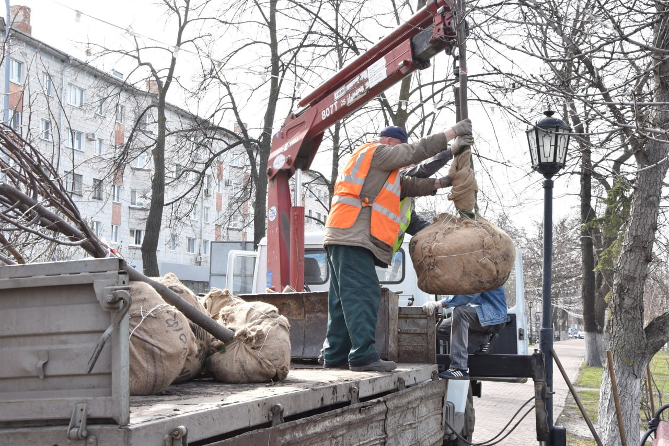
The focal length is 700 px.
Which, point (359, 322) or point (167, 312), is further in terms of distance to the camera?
point (359, 322)

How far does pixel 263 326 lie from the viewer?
3645 mm

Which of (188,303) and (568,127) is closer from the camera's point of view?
(188,303)

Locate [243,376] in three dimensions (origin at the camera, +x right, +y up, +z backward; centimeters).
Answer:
(-46, -77, -352)

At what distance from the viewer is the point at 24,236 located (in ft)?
16.8

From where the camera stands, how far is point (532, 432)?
37.1 feet

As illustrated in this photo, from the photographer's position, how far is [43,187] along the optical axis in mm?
3209

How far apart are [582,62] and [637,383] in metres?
3.99

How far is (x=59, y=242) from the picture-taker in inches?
114

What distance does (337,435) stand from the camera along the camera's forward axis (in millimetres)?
3049

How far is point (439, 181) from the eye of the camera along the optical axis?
17.5ft

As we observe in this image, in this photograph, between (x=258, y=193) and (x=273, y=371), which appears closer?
(x=273, y=371)

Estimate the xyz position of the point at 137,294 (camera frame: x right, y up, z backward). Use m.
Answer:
(-0.80, -0.29, -2.84)

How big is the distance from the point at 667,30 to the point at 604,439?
14.5 feet

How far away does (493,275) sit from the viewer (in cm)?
471

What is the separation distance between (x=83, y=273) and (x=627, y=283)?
6.73 metres

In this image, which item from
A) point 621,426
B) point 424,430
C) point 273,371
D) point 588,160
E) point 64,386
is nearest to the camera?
point 64,386

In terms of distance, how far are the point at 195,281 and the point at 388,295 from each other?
36530 mm

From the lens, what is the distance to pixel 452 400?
6328 mm

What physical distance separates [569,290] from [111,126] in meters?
40.5

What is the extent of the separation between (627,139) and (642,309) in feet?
9.14

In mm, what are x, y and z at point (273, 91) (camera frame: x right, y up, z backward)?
(-1386, 2986, -15844)

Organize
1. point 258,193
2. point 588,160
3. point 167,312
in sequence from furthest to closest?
point 258,193, point 588,160, point 167,312
